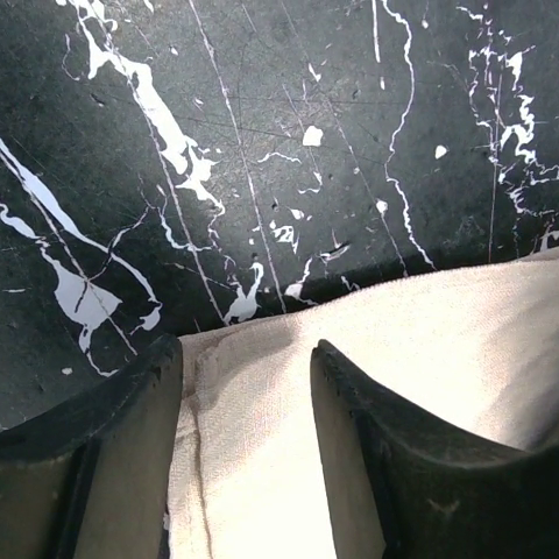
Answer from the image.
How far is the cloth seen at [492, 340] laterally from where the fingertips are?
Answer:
right: 10.2 cm
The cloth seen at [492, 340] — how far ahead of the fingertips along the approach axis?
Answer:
3.3 cm
